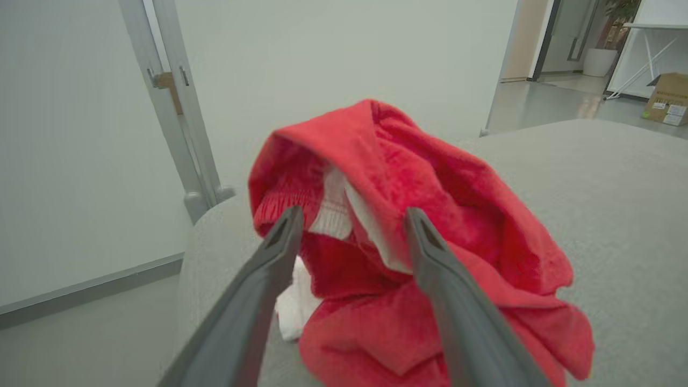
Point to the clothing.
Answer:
[387,156]

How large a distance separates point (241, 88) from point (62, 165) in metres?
0.363

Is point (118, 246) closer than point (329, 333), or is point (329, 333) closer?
point (329, 333)

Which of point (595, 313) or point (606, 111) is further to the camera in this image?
point (606, 111)

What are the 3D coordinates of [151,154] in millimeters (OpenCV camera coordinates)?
(-394, -80, 538)

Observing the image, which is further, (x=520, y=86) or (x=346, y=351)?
(x=520, y=86)

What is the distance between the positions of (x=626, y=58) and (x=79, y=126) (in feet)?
13.492

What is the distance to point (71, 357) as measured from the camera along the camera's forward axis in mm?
506

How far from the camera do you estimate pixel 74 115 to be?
1.478 feet

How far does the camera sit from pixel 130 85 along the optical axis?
0.471 metres

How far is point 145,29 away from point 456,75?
31.39 inches

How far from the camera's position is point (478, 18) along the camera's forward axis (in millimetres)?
755

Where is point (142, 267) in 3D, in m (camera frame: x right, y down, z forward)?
(-0.489, 0.183, 0.636)

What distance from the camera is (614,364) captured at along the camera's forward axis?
0.569 feet

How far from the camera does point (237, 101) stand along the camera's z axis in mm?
567

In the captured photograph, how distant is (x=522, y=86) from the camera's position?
317.1cm

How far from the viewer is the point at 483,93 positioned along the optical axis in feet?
2.994

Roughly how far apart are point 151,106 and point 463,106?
88.2cm
